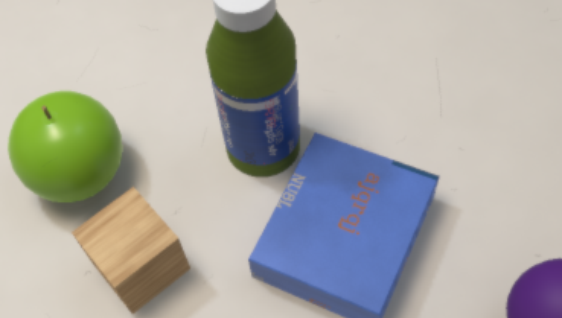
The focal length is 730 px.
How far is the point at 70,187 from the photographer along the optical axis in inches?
16.30

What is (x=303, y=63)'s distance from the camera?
499 millimetres

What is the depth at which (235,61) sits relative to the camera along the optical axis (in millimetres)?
366

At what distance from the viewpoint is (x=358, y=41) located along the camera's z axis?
1.661ft

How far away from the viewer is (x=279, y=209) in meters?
0.413

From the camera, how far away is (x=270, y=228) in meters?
0.406
